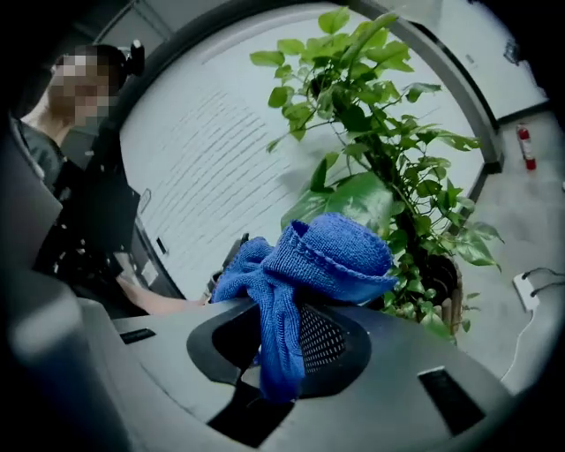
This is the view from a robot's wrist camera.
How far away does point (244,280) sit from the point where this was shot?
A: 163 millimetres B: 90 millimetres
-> B
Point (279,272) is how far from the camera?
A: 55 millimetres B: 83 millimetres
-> B
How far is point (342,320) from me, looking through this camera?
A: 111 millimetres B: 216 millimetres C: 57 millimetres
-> C
